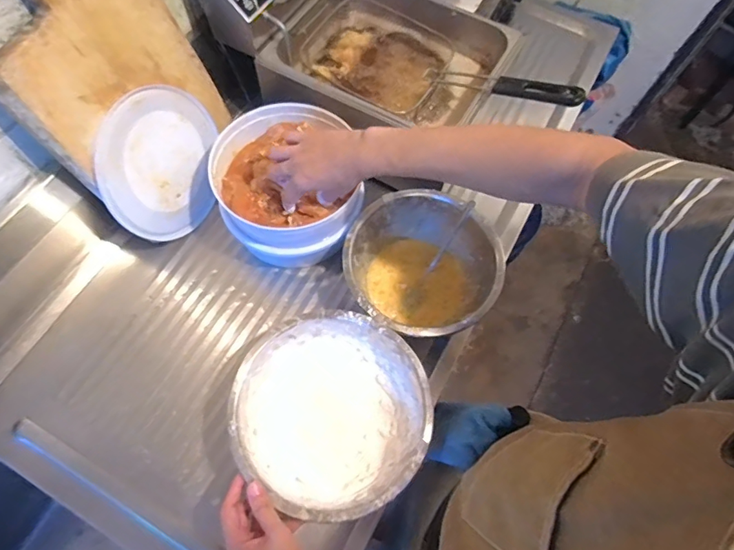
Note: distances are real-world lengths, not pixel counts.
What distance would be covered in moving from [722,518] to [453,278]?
1.669 ft

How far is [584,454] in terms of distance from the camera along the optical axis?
0.335 m

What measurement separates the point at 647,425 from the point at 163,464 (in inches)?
21.68

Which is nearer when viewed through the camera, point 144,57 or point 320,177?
point 320,177

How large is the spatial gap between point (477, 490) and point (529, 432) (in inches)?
2.85

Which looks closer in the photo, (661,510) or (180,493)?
(661,510)

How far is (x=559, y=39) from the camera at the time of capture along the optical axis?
96.3 cm

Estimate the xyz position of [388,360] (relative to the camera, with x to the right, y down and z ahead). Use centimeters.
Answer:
(2.9, 11.4, 63.1)

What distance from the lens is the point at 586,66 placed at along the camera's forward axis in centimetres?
97.1

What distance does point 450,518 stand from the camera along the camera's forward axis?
17.81 inches

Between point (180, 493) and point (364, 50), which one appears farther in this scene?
point (364, 50)

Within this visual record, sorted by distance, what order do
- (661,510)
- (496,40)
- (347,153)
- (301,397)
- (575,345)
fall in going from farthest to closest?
1. (575,345)
2. (496,40)
3. (301,397)
4. (347,153)
5. (661,510)

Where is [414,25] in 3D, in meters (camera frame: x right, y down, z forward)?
(0.080, -0.421, 0.795)

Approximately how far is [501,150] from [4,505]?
956mm

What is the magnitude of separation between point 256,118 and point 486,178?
37.7 centimetres

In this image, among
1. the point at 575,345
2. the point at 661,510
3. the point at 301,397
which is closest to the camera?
the point at 661,510

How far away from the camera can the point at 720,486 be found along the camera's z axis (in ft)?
0.756

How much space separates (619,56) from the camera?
1011 millimetres

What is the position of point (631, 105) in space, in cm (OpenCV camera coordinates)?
(68.6, -43.9, 122.2)

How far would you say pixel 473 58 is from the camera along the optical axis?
794 mm

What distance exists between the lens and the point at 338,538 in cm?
60.7

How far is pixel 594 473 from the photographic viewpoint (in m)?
0.313

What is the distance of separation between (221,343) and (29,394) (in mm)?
261
